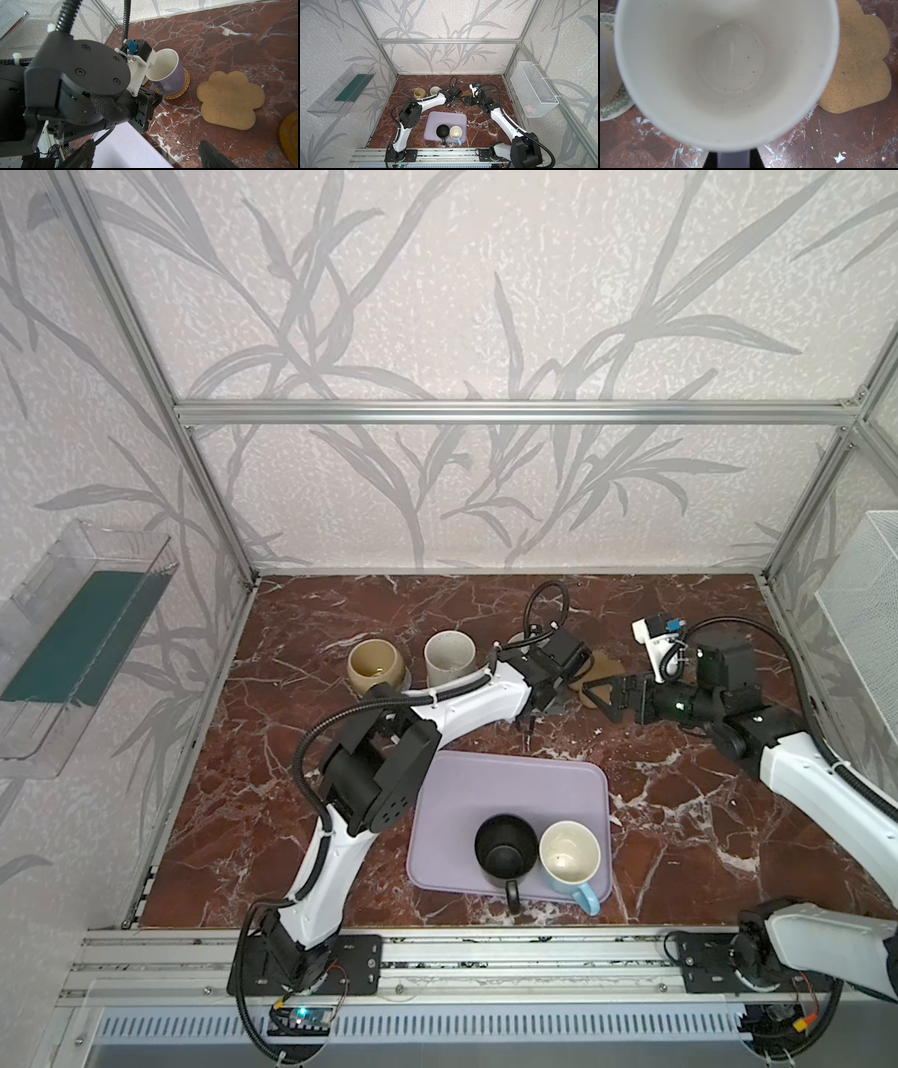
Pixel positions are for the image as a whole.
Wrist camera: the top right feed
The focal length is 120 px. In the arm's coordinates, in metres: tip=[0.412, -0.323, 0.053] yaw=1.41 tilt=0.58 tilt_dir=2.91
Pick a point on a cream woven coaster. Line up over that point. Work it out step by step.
Cream woven coaster: at (606, 108)
Going straight down, the gripper lands at: (733, 137)
Gap right in the picture ≈ -0.130 m
Gap up in the picture ≈ 0.013 m
Picture right, in the arm's axes = (cos(yaw), sin(yaw)) = (cos(1.41), sin(1.41)) = (0.160, 0.987)
Picture up, in the arm's axes = (-sin(yaw), cos(yaw)) = (-0.987, 0.160)
Move = gap right × picture right + gap up × picture up = -0.130 × (0.160, 0.987) + 0.013 × (-0.987, 0.160) = (-0.034, -0.126) m
Target = tip + move = (0.412, -0.323) + (-0.034, -0.126) = (0.378, -0.449) m
Length of the move = √((-0.034)² + (-0.126)²) = 0.131 m
Already lined up (within 0.02 m)? 0.131 ≥ 0.02, so no
